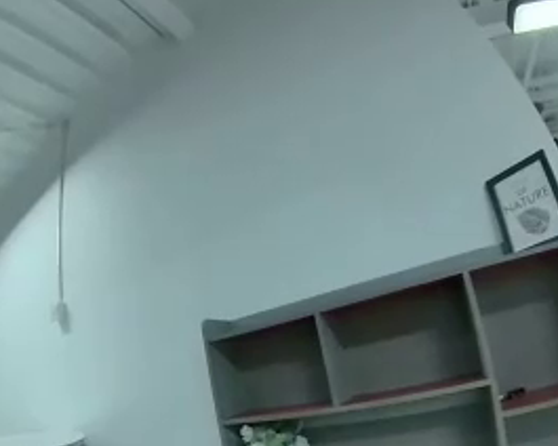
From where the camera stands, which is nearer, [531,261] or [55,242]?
[531,261]

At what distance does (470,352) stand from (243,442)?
1.904ft

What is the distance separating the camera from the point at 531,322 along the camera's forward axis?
55.1 cm

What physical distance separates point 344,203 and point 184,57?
1.096 meters

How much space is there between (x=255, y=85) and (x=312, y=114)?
0.942ft

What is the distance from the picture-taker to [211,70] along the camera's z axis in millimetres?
1297

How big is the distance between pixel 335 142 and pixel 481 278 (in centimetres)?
52.9

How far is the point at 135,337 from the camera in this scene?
40.88 inches

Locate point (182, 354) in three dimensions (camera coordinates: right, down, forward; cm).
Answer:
(-31.5, 40.6, 92.2)

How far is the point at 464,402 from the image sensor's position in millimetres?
549

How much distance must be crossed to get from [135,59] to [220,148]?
1.017 m

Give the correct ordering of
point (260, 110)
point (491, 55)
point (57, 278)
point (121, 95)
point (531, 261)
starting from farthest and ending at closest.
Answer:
point (121, 95), point (57, 278), point (260, 110), point (491, 55), point (531, 261)

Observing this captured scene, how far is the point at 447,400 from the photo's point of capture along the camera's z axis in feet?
1.856

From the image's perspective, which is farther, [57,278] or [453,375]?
[57,278]

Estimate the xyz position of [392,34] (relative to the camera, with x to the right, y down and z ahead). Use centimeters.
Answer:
(34.6, -61.2, 97.1)

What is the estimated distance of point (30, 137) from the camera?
6.110ft

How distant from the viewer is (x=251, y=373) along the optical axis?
31.23 inches

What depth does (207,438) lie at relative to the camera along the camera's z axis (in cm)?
78.7

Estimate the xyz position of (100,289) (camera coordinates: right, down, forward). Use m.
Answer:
(-0.755, 0.244, 1.216)

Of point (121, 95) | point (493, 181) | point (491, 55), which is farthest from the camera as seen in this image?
point (121, 95)

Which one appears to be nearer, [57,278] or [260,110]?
[260,110]

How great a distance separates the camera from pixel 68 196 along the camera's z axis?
5.125 feet

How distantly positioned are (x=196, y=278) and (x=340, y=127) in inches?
24.69
